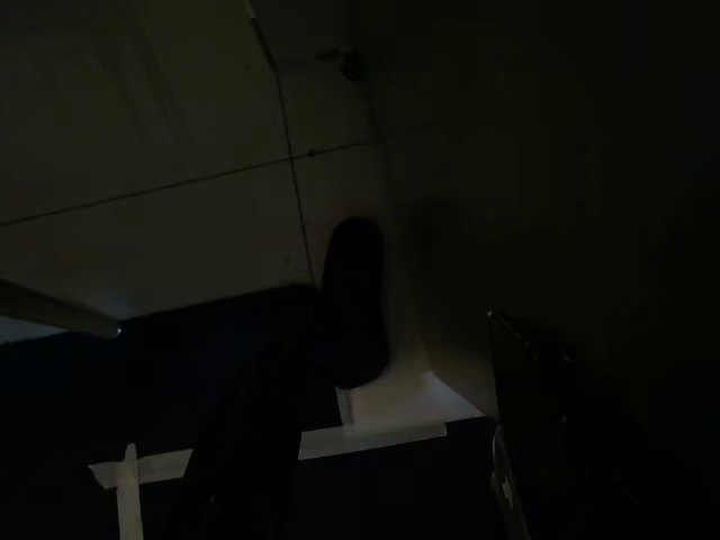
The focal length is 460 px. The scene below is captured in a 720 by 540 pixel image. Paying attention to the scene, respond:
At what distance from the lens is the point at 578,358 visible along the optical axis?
9.3cm

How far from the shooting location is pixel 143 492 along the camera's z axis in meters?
0.58

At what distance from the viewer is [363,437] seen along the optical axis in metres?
0.57

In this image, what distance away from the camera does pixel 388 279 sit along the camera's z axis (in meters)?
0.60

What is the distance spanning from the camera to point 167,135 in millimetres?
677

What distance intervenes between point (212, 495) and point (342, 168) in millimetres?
602

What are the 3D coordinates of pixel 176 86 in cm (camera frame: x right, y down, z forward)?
(-28.6, -27.5, 69.1)

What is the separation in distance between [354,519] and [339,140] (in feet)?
1.63

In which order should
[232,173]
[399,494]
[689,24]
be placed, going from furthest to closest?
[232,173] > [399,494] > [689,24]

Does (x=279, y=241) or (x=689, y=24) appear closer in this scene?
(x=689, y=24)

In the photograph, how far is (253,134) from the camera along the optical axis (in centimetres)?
66.2

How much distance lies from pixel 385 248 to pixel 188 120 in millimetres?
354

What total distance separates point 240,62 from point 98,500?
0.64 meters

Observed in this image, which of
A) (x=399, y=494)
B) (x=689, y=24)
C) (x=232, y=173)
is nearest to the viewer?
(x=689, y=24)

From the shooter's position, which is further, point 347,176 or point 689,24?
point 347,176

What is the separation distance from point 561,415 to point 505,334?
24mm

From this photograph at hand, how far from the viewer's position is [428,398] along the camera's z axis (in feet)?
1.88

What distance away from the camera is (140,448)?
59.4 cm

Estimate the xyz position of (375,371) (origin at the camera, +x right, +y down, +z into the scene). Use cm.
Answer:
(1.4, 13.3, 58.0)

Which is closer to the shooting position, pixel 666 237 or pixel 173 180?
pixel 666 237

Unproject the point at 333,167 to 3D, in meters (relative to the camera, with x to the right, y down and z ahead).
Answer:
(-0.043, -0.140, 0.641)

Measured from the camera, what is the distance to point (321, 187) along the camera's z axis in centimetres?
63.8

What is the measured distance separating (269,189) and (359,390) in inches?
11.90
